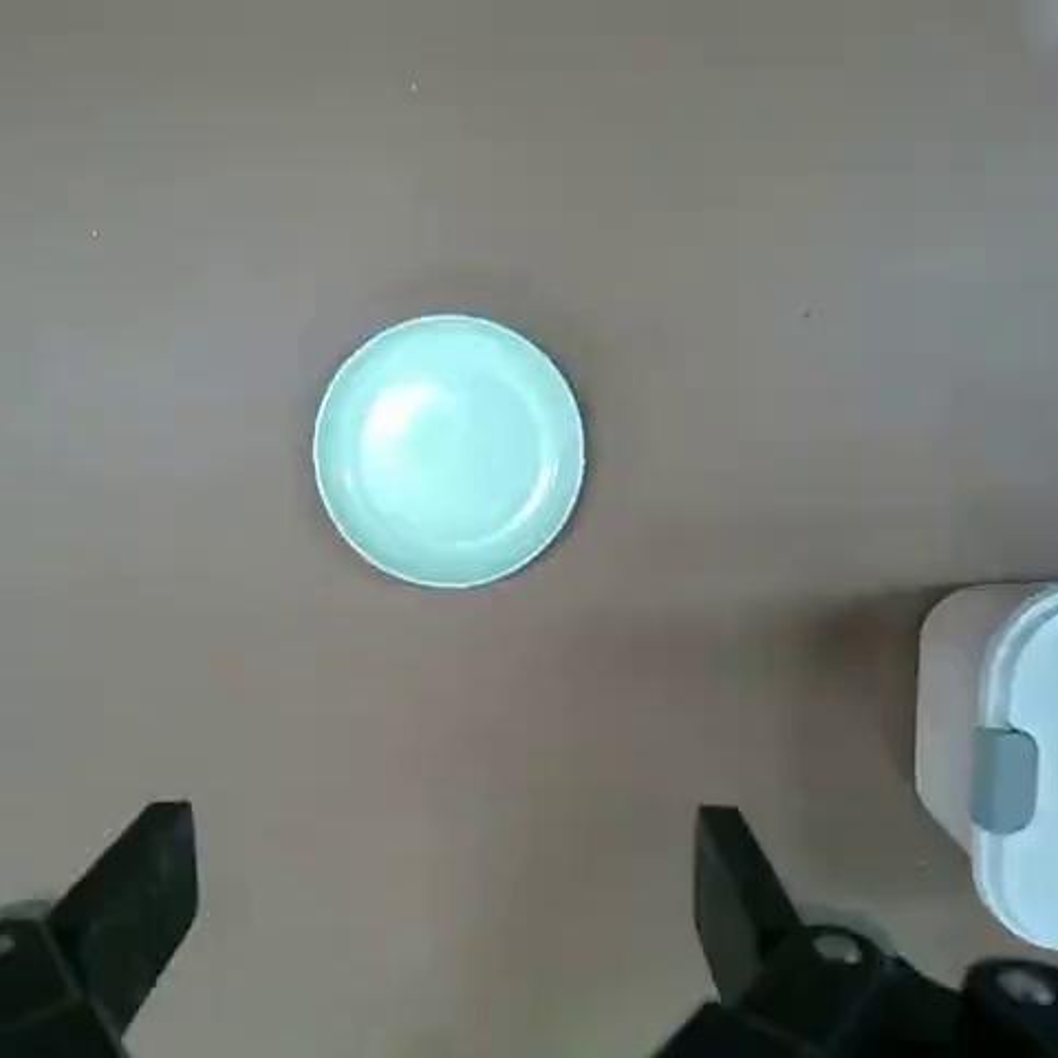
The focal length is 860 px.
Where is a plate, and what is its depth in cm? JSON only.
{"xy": [448, 450], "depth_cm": 65.0}
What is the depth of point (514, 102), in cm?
63.0
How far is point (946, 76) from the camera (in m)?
0.63
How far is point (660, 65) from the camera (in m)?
0.63
